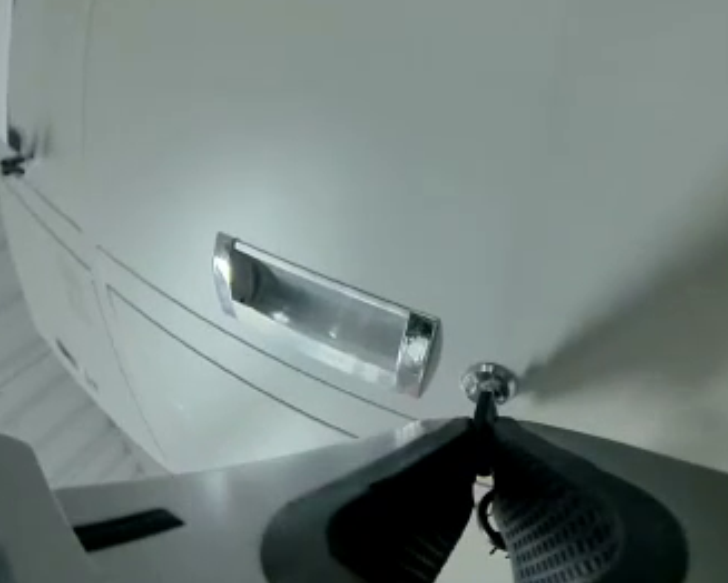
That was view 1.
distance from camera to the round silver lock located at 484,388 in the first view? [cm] 12.2 cm, roughly.
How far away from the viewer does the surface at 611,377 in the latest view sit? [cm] Roughly 10.0 cm.
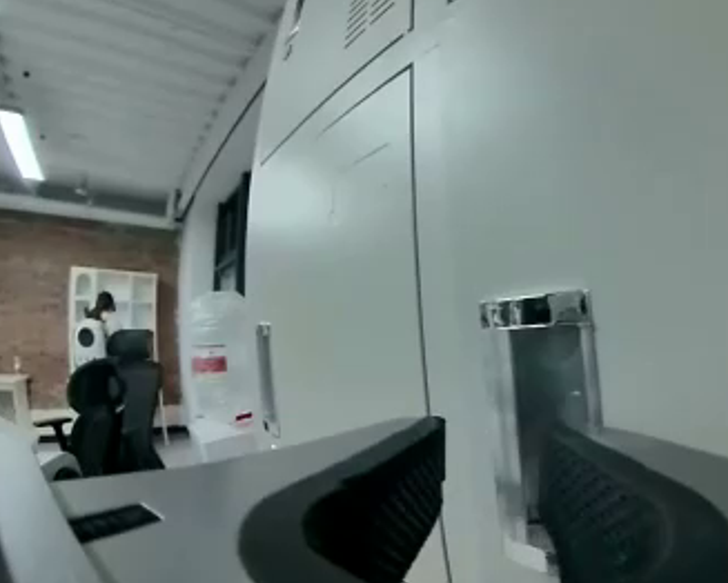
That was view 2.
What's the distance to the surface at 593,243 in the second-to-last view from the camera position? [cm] 8.5 cm from the camera.
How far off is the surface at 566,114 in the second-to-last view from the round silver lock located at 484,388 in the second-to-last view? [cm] Close to 10.1 cm.
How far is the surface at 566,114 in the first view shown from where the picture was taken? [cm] Somewhere near 7.4 cm.
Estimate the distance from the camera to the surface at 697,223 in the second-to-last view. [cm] It's 6.5 cm away.
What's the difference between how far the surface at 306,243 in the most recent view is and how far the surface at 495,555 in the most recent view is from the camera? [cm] Close to 14.6 cm.
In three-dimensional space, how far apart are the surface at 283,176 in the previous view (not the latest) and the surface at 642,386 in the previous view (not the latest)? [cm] Just about 15.9 cm.
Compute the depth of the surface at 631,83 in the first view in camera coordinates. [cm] Close to 6.1 cm.
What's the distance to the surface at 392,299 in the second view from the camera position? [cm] Maybe 18.9 cm.
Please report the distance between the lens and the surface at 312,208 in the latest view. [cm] Roughly 27.4 cm.
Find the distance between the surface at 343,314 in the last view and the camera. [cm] Estimated at 23.1 cm.
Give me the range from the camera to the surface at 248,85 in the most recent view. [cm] I'd estimate 218.2 cm.
